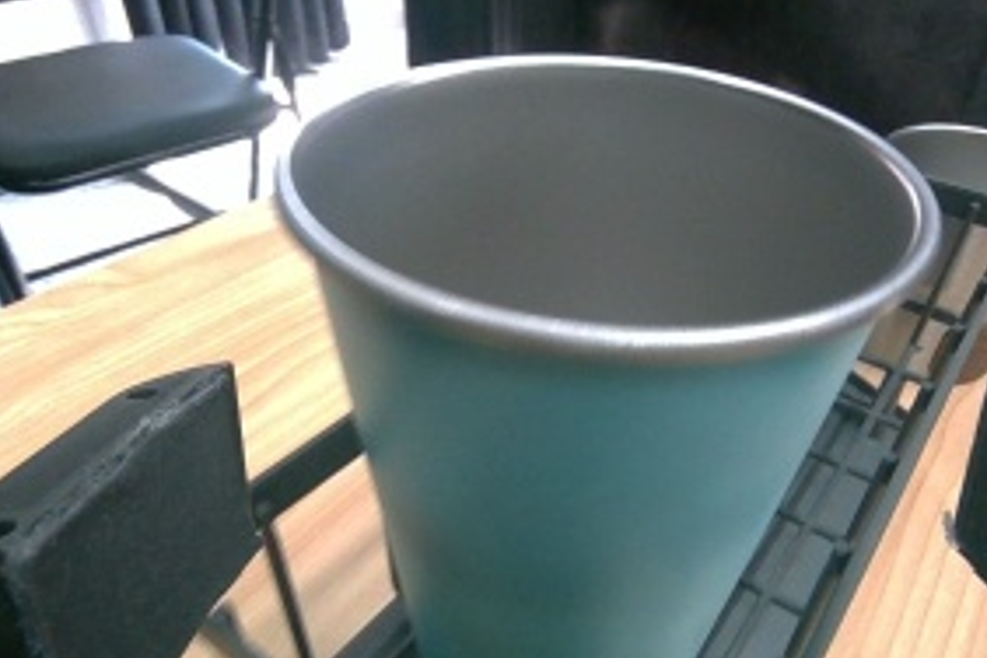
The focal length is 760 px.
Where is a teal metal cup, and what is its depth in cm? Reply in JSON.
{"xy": [617, 239], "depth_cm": 14.7}
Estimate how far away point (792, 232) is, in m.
0.125
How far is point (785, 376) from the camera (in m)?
0.079
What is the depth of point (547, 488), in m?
0.085
